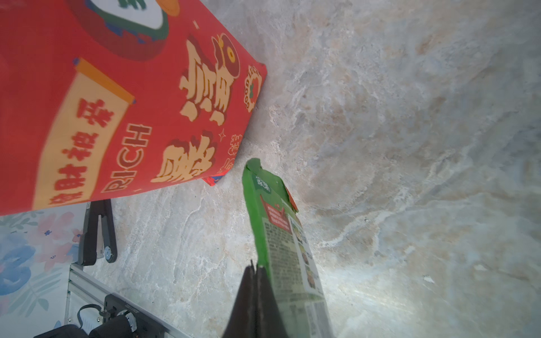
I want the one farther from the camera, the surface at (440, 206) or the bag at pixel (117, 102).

the surface at (440, 206)

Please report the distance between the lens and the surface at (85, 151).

about 12 cm

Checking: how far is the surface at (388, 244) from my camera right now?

about 21 cm

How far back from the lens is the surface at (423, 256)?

about 20 cm

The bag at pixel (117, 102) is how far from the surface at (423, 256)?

about 30 cm

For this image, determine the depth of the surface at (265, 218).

about 11 cm

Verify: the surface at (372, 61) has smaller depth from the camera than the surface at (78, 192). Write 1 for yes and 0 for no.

0

